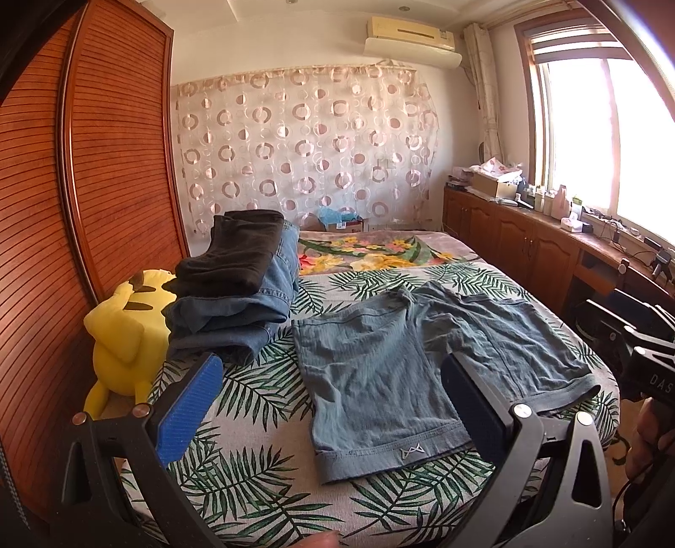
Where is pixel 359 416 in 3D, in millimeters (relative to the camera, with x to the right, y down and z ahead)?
(30, 140, 250)

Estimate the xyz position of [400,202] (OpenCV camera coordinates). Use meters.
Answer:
(0.614, -0.720, 2.170)

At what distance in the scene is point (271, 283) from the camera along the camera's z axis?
336mm

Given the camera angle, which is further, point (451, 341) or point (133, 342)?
point (133, 342)

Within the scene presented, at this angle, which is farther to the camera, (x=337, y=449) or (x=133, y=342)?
(x=133, y=342)

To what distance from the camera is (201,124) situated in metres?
1.70

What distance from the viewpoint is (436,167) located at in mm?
2071

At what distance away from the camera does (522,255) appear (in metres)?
1.34

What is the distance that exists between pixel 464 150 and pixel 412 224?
36.92 inches

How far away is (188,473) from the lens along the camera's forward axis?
17.9 centimetres

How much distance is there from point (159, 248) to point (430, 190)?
2.16 m

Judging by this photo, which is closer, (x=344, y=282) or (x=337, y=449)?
(x=337, y=449)

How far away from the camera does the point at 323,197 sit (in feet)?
6.96

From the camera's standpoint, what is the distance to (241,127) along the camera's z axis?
5.813 ft

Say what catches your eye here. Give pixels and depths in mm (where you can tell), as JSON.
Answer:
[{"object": "wooden wardrobe", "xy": [63, 211]}, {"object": "yellow plush toy", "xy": [122, 333], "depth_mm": 430}]

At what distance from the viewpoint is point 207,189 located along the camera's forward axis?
6.441ft

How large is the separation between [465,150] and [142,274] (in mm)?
2623

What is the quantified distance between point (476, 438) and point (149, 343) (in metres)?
0.63
